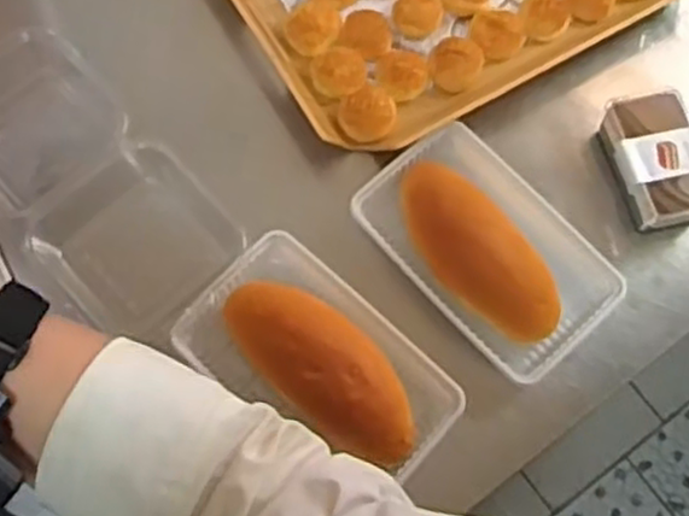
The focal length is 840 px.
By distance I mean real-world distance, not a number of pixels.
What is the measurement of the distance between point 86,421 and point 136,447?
24 millimetres

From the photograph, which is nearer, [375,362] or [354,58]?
[375,362]

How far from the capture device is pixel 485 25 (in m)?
0.746

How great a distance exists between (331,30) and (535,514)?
3.074ft

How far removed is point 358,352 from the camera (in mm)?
615

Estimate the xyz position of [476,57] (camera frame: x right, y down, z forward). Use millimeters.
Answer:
(115, -176, 731)

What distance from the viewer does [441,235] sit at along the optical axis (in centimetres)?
66.6

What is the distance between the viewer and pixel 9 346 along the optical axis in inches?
13.88

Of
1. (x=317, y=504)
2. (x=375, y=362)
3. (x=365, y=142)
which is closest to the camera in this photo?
(x=317, y=504)

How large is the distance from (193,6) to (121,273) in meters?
0.297

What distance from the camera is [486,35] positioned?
744mm

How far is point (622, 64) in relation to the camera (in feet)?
2.549

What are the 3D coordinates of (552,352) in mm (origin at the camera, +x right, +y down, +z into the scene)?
(164, 74, 671)

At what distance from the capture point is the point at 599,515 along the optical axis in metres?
1.373

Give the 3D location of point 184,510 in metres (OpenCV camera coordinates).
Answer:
(-0.067, 0.105, 0.353)

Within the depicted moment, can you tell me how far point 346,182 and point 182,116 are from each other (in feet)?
0.697

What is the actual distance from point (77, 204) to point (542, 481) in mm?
984

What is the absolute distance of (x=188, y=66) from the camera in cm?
83.9

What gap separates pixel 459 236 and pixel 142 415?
362 mm

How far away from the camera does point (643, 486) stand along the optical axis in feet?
4.587

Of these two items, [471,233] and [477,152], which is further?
[477,152]

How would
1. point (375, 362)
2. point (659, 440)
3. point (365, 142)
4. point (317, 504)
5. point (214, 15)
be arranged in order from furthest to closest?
1. point (659, 440)
2. point (214, 15)
3. point (365, 142)
4. point (375, 362)
5. point (317, 504)

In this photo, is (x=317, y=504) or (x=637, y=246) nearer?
(x=317, y=504)
